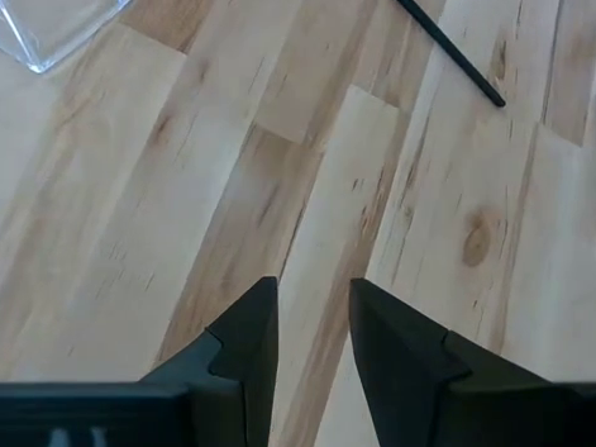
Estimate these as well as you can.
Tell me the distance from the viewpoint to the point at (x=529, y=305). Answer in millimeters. 258 mm
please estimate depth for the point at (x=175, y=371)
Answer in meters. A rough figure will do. 0.06 m
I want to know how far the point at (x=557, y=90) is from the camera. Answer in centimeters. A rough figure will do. 30 cm
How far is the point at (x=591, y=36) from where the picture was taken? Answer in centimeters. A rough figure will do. 32 cm
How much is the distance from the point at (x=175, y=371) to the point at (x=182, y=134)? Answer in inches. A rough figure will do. 7 in
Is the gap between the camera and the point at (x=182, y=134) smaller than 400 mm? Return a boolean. true
